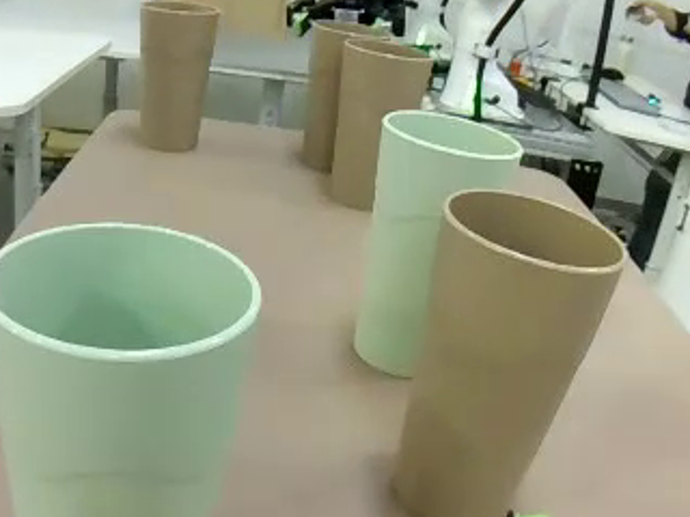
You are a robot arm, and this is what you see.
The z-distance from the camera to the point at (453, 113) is 1959mm.
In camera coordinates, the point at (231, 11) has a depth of 2165mm.
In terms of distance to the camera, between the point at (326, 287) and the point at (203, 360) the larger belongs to the point at (326, 287).
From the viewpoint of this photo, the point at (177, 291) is 272mm away.
